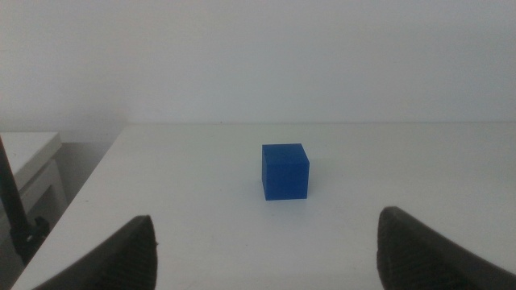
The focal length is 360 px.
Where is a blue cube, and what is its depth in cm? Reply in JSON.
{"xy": [285, 171], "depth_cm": 41.6}
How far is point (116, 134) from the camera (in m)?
0.661
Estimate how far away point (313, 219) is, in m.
0.406
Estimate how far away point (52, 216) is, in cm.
63.5
